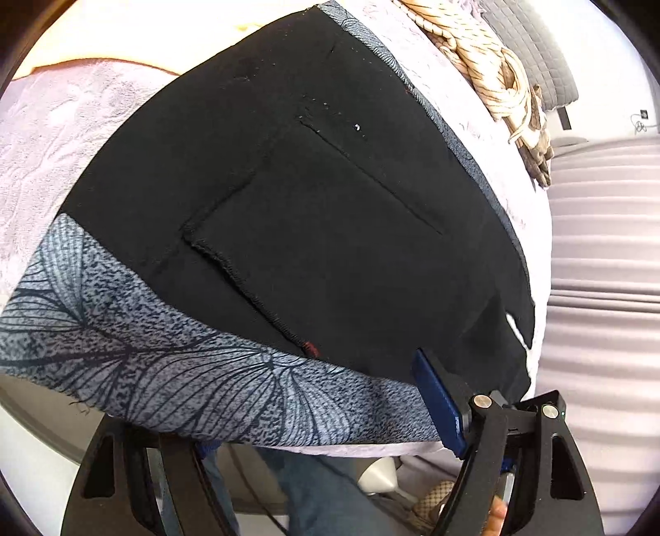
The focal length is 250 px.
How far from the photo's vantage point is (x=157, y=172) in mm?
82

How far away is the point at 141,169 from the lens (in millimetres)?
78

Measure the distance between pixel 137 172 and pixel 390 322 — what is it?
16.5cm

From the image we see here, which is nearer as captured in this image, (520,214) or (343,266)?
(343,266)

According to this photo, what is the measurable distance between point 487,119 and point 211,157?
1.754ft

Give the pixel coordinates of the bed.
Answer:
[62, 124]

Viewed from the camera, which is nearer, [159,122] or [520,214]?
[159,122]

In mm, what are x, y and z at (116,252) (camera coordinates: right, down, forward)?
(-86, -11, 75)

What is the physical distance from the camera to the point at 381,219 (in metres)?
0.165

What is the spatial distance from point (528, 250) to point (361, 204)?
57.6 centimetres

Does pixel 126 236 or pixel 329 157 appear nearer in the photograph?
pixel 126 236

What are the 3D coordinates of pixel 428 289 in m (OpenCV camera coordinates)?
(0.076, 0.007, 0.188)

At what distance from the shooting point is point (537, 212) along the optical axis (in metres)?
0.575

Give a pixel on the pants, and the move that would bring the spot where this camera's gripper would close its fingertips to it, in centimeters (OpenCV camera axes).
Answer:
[314,215], offset (-0.9, -7.0, 0.4)

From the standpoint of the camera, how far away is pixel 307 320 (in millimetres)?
130

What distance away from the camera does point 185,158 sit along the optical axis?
0.088 metres

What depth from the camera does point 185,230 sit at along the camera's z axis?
92 millimetres

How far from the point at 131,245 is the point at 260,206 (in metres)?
0.062

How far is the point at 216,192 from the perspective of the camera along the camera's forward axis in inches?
3.93
